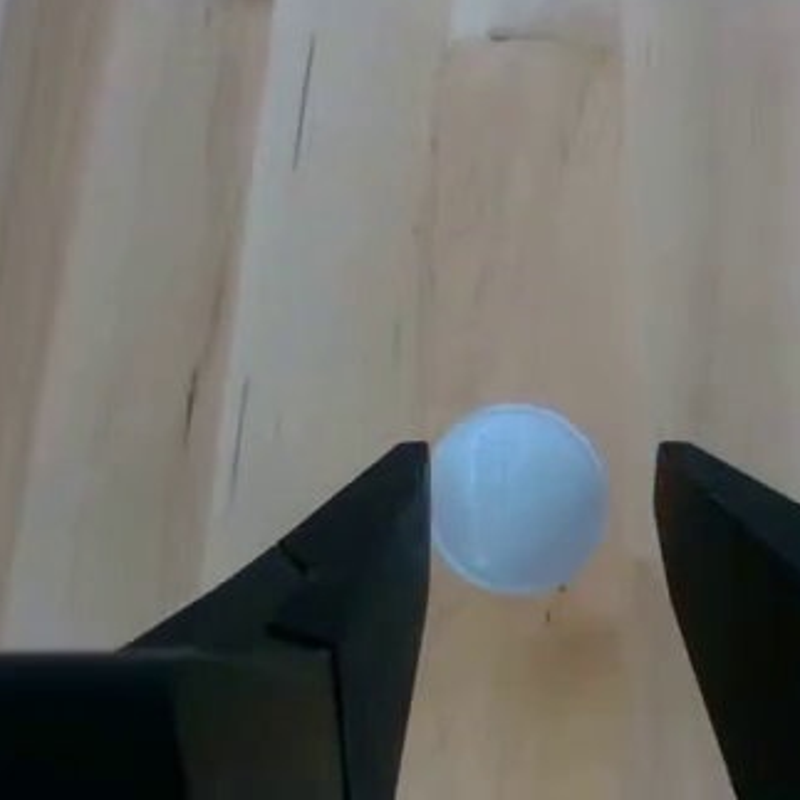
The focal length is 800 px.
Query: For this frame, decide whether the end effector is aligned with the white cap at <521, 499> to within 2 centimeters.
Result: yes
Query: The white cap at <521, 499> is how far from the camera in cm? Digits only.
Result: 11
